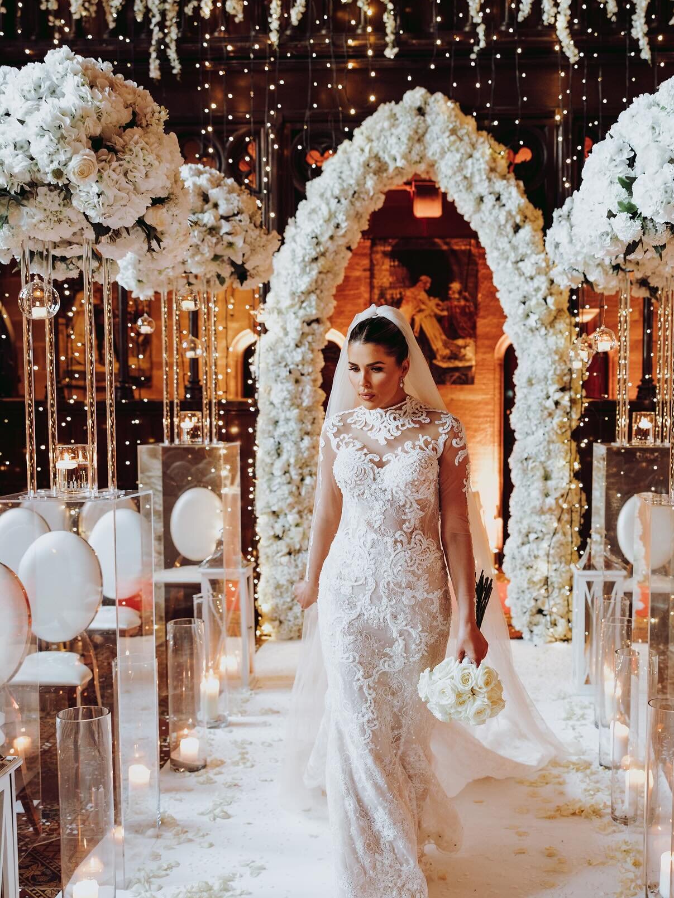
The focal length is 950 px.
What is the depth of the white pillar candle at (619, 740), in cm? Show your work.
Edge pixels: (617, 721), (617, 767)
Real span ≈ 21.3 cm
Span in the image = 767 − 721 = 46 px
Depth = focal length × real span / span in the image = 950 × 21.3 / 46 = 439.9 cm
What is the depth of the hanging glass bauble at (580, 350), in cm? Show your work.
Edge pixels: (583, 334), (583, 370)
Real span ≈ 27.8 cm
Span in the image = 370 − 334 = 36 px
Depth = focal length × real span / span in the image = 950 × 27.8 / 36 = 733.6 cm
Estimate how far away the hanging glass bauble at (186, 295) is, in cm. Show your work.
Edge pixels: (187, 282), (187, 312)
Real span ≈ 19.5 cm
Span in the image = 312 − 282 = 30 px
Depth = focal length × real span / span in the image = 950 × 19.5 / 30 = 617.5 cm
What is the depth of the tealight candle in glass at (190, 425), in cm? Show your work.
Edge pixels: (190, 410), (190, 444)
Real span ≈ 22.9 cm
Span in the image = 444 − 410 = 34 px
Depth = focal length × real span / span in the image = 950 × 22.9 / 34 = 639.9 cm
